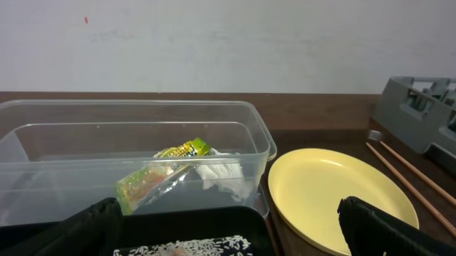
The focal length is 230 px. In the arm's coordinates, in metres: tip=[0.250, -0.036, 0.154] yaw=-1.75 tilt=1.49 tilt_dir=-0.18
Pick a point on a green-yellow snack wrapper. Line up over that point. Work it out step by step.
Green-yellow snack wrapper: pixel (135, 188)
Going straight down, the gripper lands: below the picture
Error right in the picture ≈ -0.088 m
Error up in the picture ≈ 0.108 m
Picture right, in the arm's axes = (cos(yaw), sin(yaw)) = (cos(-1.75), sin(-1.75)) = (-0.178, -0.984)
Picture up, in the arm's axes = (-sin(yaw), cos(yaw)) = (0.984, -0.178)
Move = error right · picture right + error up · picture up = -0.088 · (-0.178, -0.984) + 0.108 · (0.984, -0.178) = (0.122, 0.067) m
New position = tip + move = (0.250, -0.036) + (0.122, 0.067) = (0.372, 0.031) m
Distance to move = √(0.122² + 0.067²) = 0.139 m
Lined up before the move (within 0.02 m)? 0.139 ≥ 0.02, so no
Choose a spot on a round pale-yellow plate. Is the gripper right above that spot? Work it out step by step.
Round pale-yellow plate: pixel (317, 176)
Going straight down, the gripper lands: below the picture
Error right in the picture ≈ 0.148 m
Error up in the picture ≈ 0.203 m
Picture right, in the arm's axes = (cos(yaw), sin(yaw)) = (cos(-1.75), sin(-1.75)) = (-0.178, -0.984)
Picture up, in the arm's axes = (-sin(yaw), cos(yaw)) = (0.984, -0.178)
Move = error right · picture right + error up · picture up = 0.148 · (-0.178, -0.984) + 0.203 · (0.984, -0.178) = (0.173, -0.182) m
New position = tip + move = (0.250, -0.036) + (0.173, -0.182) = (0.423, -0.218) m
Distance to move = √(0.173² + (-0.182)²) = 0.251 m
Lined up (within 0.02 m)? 0.251 ≥ 0.02, so no
